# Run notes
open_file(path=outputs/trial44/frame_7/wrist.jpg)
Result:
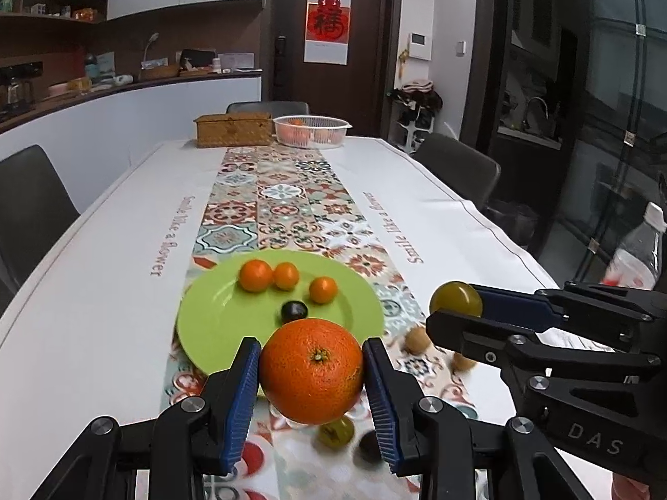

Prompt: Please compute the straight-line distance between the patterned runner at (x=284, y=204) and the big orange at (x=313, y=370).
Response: 52.3 centimeters.

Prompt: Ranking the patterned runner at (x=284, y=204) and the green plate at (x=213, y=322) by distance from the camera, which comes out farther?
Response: The patterned runner.

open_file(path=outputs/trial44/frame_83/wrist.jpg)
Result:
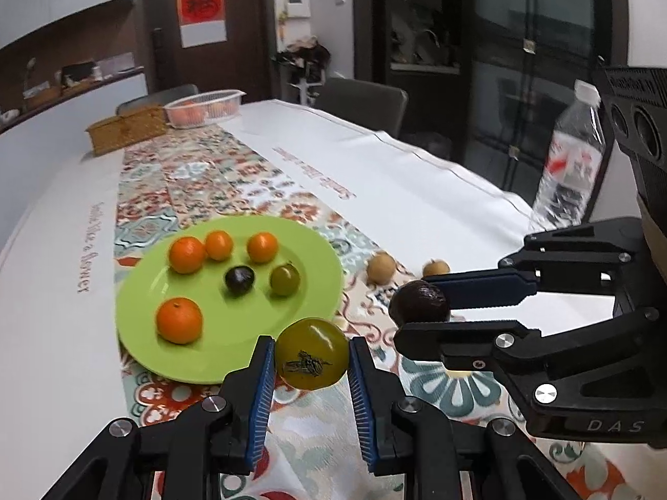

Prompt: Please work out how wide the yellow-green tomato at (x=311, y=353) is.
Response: 2.8 centimeters.

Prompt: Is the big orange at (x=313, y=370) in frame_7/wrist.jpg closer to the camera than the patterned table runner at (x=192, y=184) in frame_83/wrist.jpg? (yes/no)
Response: Yes.

